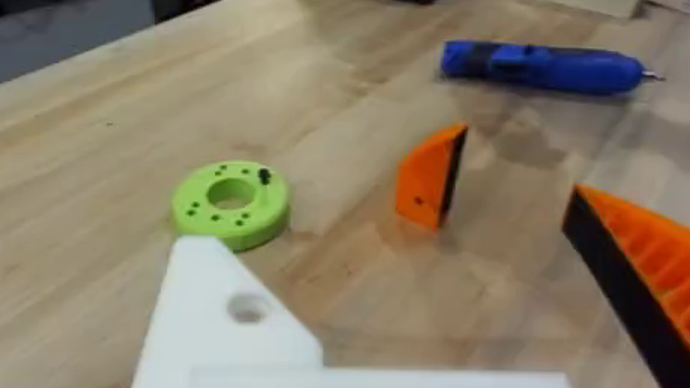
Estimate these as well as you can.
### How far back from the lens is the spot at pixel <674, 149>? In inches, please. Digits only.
20.7

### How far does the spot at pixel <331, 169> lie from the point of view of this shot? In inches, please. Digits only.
18.9

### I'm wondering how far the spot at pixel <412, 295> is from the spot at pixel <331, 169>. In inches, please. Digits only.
5.9

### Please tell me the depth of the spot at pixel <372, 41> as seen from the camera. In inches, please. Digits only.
27.0

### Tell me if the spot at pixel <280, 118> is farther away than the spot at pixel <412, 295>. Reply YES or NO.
YES

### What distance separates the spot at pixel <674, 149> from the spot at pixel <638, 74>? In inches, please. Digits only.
3.8

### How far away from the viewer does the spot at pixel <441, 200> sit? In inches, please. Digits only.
16.0

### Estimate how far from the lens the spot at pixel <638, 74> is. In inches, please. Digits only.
22.6

